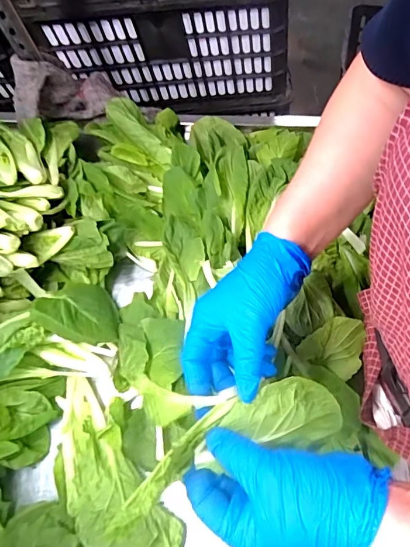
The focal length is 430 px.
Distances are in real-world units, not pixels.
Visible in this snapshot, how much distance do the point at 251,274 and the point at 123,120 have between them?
0.39 meters

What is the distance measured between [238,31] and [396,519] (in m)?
0.76

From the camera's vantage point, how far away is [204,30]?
737 millimetres

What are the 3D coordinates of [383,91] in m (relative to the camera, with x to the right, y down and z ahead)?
(0.159, -0.163, 0.341)

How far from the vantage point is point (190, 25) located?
28.53 inches

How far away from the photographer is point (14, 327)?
529 millimetres

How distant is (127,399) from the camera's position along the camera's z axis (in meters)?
0.56

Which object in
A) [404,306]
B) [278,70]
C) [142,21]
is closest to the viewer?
[404,306]

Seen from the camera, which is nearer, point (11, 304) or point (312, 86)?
point (11, 304)

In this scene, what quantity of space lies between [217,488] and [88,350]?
0.879ft

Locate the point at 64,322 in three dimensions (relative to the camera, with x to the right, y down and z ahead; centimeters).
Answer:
(-14.9, 4.8, 52.5)

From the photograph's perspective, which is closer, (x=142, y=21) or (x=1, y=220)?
(x=1, y=220)

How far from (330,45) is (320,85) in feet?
0.74

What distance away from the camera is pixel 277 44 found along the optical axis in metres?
0.76

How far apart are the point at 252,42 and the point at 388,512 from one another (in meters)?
0.76

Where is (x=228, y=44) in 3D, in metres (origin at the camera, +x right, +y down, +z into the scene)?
(0.047, -0.440, 0.767)

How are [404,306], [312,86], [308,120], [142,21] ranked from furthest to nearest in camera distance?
[312,86], [142,21], [308,120], [404,306]

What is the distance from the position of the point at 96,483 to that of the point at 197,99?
716 millimetres

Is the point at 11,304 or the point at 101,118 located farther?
the point at 101,118

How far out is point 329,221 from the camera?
375 millimetres

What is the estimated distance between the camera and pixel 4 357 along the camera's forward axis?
0.52 metres

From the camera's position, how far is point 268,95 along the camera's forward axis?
0.88 m

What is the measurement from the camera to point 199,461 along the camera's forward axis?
34.9cm
